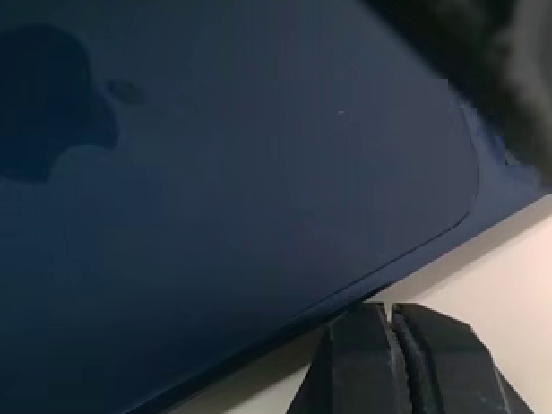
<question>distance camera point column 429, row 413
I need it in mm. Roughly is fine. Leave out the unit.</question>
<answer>67</answer>
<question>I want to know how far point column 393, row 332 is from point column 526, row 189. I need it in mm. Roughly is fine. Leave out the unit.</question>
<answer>41</answer>
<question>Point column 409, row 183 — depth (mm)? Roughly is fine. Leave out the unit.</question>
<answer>100</answer>
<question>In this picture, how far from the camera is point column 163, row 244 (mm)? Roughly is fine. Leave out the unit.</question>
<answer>89</answer>
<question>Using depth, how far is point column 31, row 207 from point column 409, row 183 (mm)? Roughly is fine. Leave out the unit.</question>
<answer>50</answer>
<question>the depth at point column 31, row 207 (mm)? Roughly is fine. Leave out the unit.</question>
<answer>87</answer>
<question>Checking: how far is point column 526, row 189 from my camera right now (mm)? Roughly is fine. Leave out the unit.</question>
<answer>110</answer>
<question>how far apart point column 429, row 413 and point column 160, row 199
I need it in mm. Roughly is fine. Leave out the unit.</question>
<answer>43</answer>
